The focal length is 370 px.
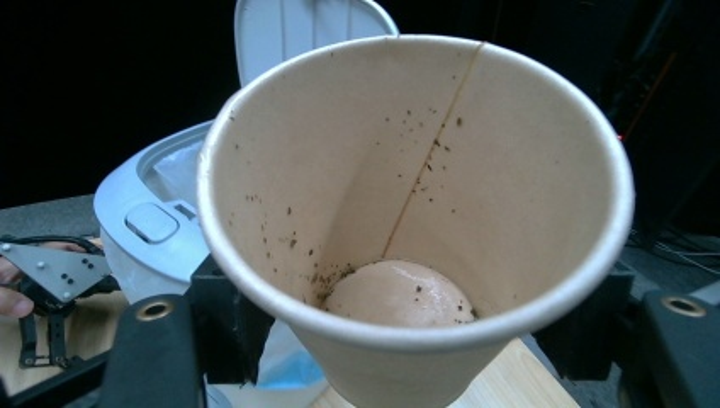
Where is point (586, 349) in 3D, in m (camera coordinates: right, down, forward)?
(0.045, 0.029, 0.072)

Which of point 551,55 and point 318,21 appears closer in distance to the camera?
point 318,21

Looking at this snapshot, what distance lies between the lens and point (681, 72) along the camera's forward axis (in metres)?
1.51

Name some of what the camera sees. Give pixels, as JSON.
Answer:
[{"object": "cup", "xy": [416, 196]}]

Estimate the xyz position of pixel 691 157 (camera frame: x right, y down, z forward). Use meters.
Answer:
(1.205, -0.168, 1.328)

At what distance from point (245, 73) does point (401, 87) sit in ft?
0.94

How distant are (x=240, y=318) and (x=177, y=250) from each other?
6.59 inches

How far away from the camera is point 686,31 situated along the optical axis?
4.817ft

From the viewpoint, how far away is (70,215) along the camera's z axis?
1.41m

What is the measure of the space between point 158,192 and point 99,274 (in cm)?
14.7

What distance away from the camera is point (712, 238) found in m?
1.67

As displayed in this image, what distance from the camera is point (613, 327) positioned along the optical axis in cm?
7.0

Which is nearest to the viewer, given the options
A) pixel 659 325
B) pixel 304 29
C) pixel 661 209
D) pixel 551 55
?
pixel 659 325

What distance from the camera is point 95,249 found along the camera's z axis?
1.258 feet

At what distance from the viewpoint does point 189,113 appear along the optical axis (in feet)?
4.44

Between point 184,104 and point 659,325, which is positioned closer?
point 659,325

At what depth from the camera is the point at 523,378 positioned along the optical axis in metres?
0.43

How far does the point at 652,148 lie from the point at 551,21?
83.2 cm
